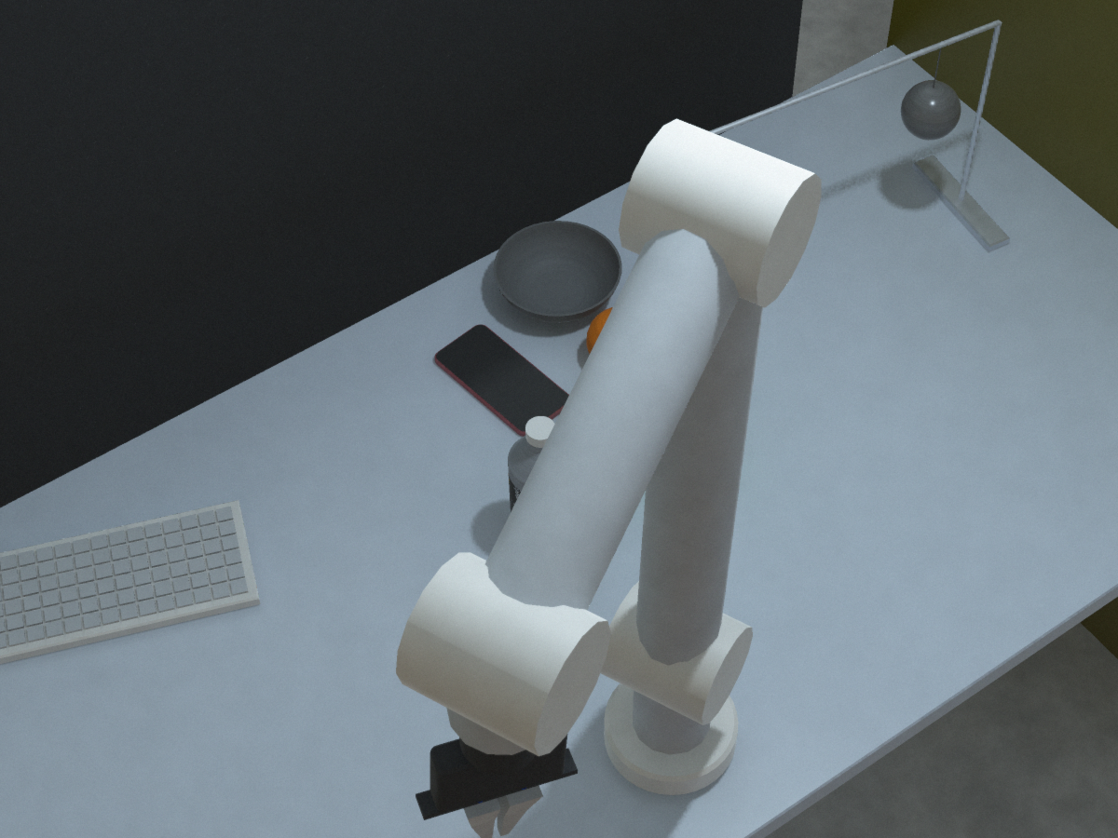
What width must the gripper clear to close on the ball?

approximately 0.07 meters

